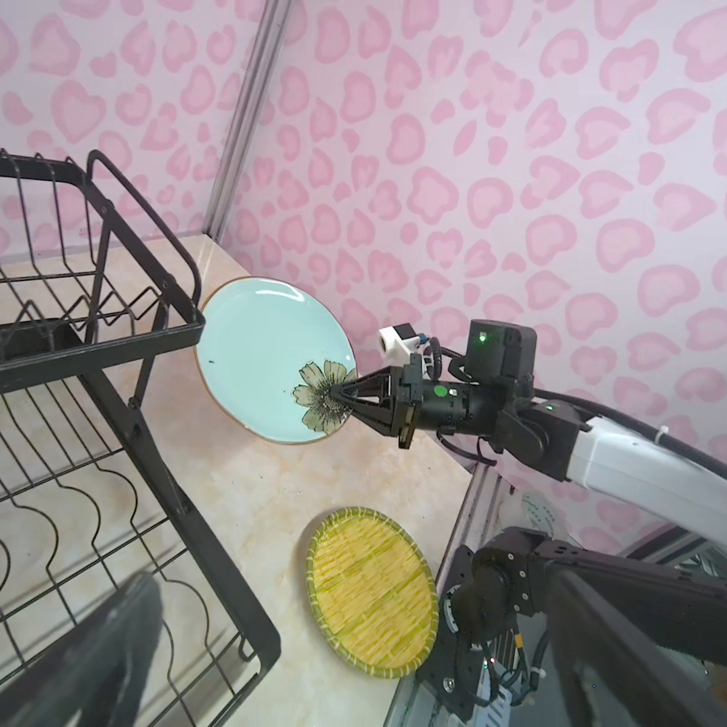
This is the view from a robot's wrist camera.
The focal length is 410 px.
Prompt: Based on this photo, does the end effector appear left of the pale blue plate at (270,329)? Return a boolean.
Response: False

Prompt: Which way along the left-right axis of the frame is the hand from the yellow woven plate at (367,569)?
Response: left

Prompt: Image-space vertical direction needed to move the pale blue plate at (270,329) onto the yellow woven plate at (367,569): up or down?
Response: down

